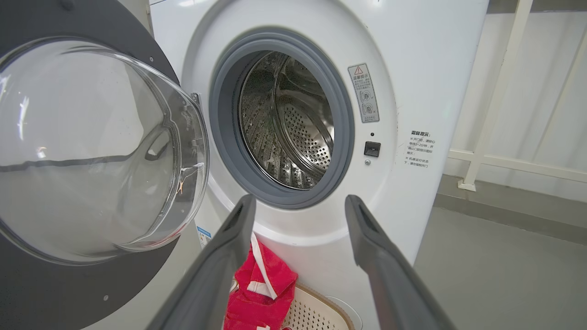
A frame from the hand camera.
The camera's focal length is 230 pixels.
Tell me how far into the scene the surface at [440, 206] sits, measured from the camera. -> about 1069 millimeters
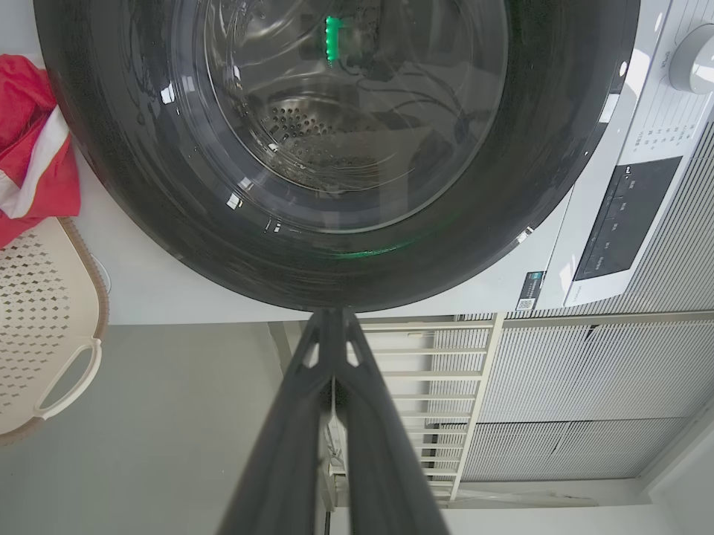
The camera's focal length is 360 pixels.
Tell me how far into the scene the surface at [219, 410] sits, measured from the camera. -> about 1121 millimeters
